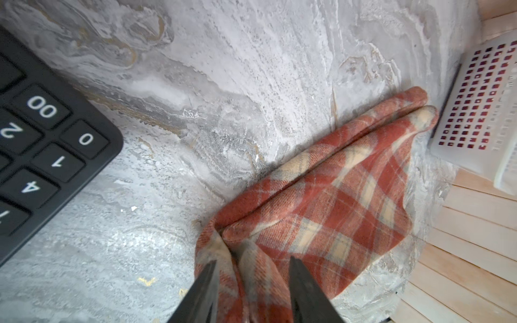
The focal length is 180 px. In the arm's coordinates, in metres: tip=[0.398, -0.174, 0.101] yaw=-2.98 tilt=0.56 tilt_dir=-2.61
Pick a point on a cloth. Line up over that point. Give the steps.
Cloth: at (324, 212)
Spot straight below the gripper: (207, 201)
Error right in the picture ≈ 0.142 m
Error up in the picture ≈ -0.043 m
Picture right, in the arm's axes = (cos(yaw), sin(yaw)) = (cos(-2.98), sin(-2.98)) = (-0.987, -0.161)
Picture up, in the arm's axes = (-sin(yaw), cos(yaw)) = (0.161, -0.987)
Move = error right × picture right + error up × picture up = 0.142 × (-0.987, -0.161) + (-0.043) × (0.161, -0.987) = (-0.147, 0.020) m
Target = tip + move = (0.398, -0.174) + (-0.147, 0.020) = (0.251, -0.154) m
Length of the move = √((-0.147)² + 0.020²) = 0.148 m
Lined up before moving (within 0.02 m)? 0.148 ≥ 0.02, so no
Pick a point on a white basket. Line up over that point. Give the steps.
White basket: at (465, 144)
Spot straight below the gripper: (207, 201)
Error right in the picture ≈ 0.428 m
Error up in the picture ≈ 0.020 m
Picture right, in the arm's axes = (cos(yaw), sin(yaw)) = (cos(-2.98), sin(-2.98)) = (-0.987, -0.161)
Picture up, in the arm's axes = (-sin(yaw), cos(yaw)) = (0.161, -0.987)
Move = error right × picture right + error up × picture up = 0.428 × (-0.987, -0.161) + 0.020 × (0.161, -0.987) = (-0.419, -0.089) m
Target = tip + move = (0.398, -0.174) + (-0.419, -0.089) = (-0.021, -0.263) m
Length of the move = √((-0.419)² + (-0.089)²) = 0.428 m
Lined up before moving (within 0.02 m)? 0.428 ≥ 0.02, so no
